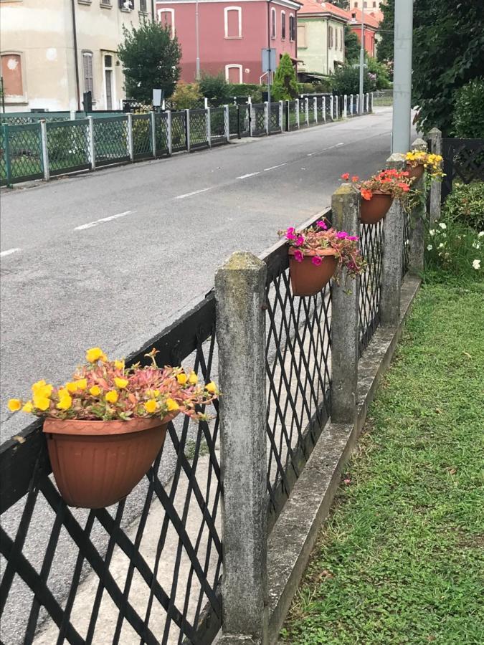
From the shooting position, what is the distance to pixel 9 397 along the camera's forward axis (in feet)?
20.3

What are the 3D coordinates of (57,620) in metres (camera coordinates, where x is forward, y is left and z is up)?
(1.81, 0.35, -0.57)

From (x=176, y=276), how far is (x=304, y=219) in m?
4.29

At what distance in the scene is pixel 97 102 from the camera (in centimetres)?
4128

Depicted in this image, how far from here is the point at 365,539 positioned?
3.73m

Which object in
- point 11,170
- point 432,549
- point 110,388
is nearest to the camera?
point 110,388

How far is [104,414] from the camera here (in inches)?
71.1

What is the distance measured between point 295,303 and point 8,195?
35.0ft

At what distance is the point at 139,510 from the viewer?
431cm

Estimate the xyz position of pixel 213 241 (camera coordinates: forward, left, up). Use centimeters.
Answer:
(1202, 36, 102)

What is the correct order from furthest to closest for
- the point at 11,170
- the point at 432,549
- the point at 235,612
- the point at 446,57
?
the point at 11,170, the point at 446,57, the point at 432,549, the point at 235,612

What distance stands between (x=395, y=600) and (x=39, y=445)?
193 centimetres

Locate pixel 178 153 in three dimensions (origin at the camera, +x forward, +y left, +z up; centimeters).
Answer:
(2817, 188, 505)

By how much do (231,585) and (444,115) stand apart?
13811 mm

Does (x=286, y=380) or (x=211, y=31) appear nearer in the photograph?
(x=286, y=380)

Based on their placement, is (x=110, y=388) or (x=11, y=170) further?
(x=11, y=170)

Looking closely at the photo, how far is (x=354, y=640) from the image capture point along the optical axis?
308cm

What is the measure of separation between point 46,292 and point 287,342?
5.65 m

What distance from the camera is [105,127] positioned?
23828mm

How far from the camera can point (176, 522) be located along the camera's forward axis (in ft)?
7.93

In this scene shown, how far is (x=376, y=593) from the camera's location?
333 cm

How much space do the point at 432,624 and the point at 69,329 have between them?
529cm

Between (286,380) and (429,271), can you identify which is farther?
(429,271)
